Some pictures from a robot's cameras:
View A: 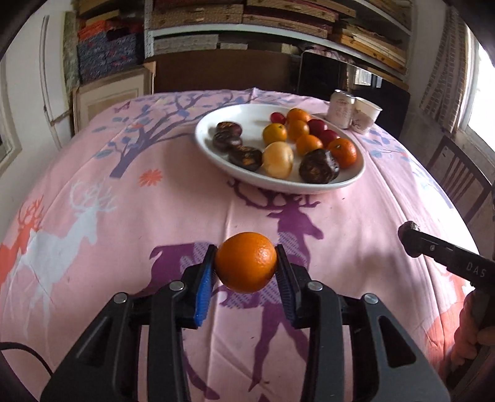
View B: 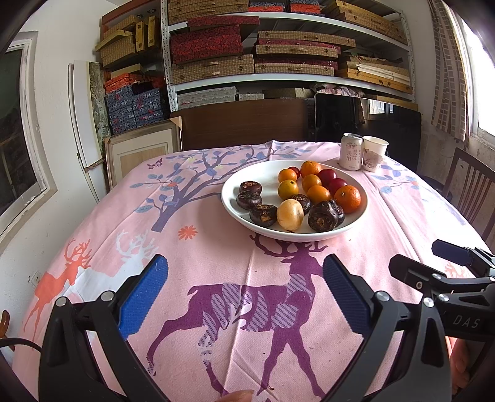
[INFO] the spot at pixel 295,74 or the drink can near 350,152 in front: the drink can near 350,152
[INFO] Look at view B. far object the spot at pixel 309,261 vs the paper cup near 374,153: the paper cup near 374,153
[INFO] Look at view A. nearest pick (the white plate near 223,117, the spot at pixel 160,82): the white plate near 223,117
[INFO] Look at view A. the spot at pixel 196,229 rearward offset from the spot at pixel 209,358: 76 millimeters
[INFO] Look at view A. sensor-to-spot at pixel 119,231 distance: 162 millimeters
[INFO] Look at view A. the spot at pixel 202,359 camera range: 97 millimeters
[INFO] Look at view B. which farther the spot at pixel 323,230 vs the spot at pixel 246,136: the spot at pixel 246,136
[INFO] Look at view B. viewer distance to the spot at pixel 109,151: 1115 millimeters
